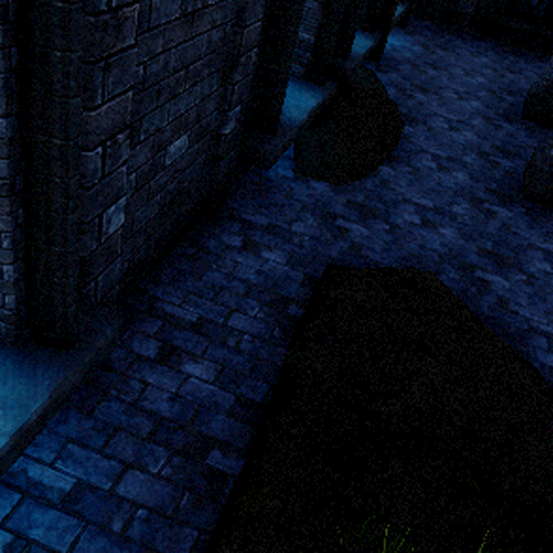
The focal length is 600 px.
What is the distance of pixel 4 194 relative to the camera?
2.80 meters

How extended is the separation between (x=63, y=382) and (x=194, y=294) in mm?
1690

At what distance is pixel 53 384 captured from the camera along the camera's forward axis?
11.0 feet

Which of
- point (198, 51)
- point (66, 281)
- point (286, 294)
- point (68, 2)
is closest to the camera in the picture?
point (68, 2)

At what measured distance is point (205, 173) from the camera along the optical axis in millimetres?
5341

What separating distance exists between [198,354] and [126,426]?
0.74 metres

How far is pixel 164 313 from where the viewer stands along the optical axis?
473 centimetres

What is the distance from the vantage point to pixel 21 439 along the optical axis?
3.17 metres

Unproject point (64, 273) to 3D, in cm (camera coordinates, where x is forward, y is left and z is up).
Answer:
(316, 104, 3)

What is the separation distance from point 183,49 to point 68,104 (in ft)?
5.29

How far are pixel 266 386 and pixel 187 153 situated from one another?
1.88 meters

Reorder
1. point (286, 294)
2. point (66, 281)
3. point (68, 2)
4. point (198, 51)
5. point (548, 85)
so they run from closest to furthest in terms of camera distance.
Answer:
point (68, 2) < point (66, 281) < point (198, 51) < point (286, 294) < point (548, 85)

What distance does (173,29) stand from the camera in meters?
3.71

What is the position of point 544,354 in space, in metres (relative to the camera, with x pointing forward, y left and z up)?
(5.16, -2.36, -0.67)

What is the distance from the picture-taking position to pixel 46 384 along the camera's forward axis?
3.33 meters

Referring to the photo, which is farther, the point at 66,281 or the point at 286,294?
the point at 286,294

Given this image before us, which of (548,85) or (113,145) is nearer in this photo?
(113,145)

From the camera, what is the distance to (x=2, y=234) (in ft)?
9.64

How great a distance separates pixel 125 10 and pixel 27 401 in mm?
2023

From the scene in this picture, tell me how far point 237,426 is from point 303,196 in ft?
9.84

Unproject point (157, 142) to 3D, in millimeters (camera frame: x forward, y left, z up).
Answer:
(4148, 798, 939)

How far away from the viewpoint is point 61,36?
2372mm

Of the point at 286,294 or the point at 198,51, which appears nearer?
the point at 198,51
